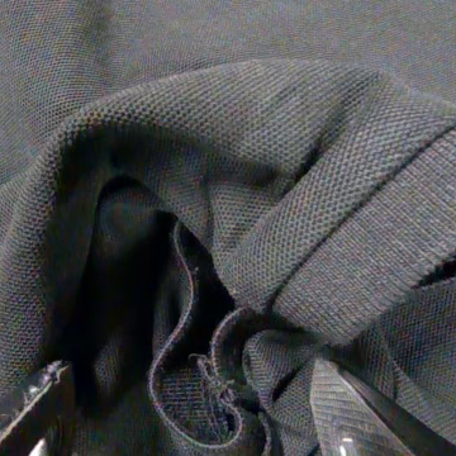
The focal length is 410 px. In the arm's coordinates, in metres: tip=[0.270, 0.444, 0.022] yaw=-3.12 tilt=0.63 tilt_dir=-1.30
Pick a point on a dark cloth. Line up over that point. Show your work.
Dark cloth: at (214, 208)
Going straight down, the gripper lands at: (205, 374)
Offset right in the image ≈ 0.005 m
Offset up in the image ≈ 0.036 m
Image right, in the arm's axes = (cos(yaw), sin(yaw)) = (cos(-3.12), sin(-3.12)) = (-1.000, -0.022)
Image up, in the arm's axes = (-sin(yaw), cos(yaw)) = (0.022, -1.000)
Move = offset right × image right + offset up × image up = 0.005 × (-1.000, -0.022) + 0.036 × (0.022, -1.000) = (-0.004, -0.036) m
Goal = tip + move = (0.270, 0.444) + (-0.004, -0.036) = (0.266, 0.408) m
Length of the move = √((-0.004)² + (-0.036)²) = 0.036 m
Lined up before the move (within 0.02 m)? 0.036 ≥ 0.02, so no
